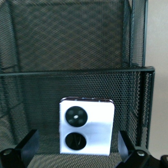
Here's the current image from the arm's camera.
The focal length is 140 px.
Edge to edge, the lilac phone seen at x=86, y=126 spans 7.6cm.
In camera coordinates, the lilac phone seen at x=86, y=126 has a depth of 19.3cm.
